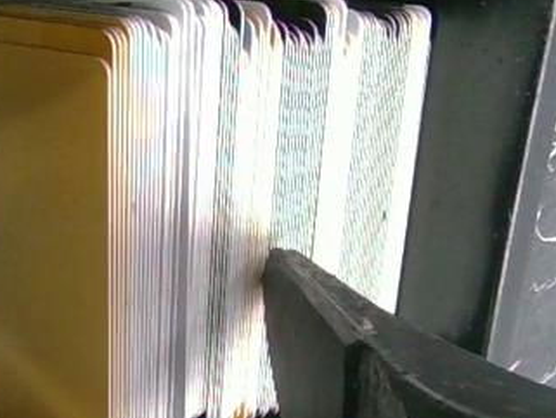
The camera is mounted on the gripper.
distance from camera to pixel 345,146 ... 16 cm
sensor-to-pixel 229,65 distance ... 13 cm
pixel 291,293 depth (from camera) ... 13 cm
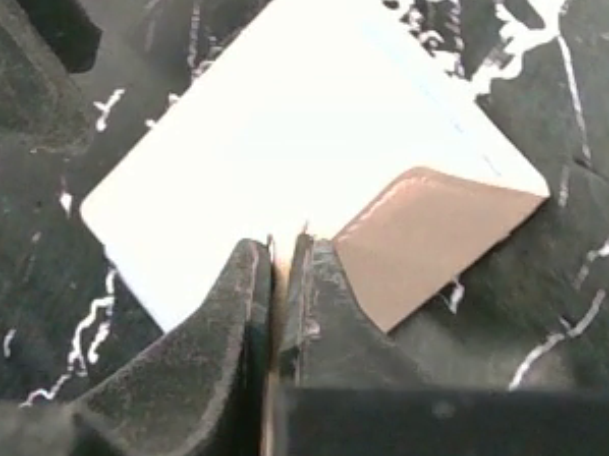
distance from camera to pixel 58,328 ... 30 cm
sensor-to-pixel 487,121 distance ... 22 cm
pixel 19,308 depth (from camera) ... 31 cm
